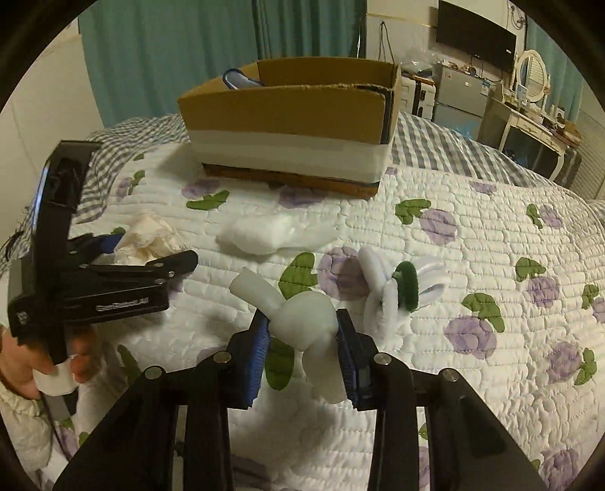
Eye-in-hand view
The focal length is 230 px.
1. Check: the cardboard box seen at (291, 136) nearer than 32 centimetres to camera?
yes
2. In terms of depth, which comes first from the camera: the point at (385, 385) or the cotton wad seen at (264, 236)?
The point at (385, 385) is nearer.
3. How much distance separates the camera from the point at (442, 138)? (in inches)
About 11.5 inches.
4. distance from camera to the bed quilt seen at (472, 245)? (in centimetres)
That's 18.6 centimetres.
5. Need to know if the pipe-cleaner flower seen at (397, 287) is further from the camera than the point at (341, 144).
no
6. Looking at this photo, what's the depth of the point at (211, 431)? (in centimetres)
It's about 4.4 centimetres away.
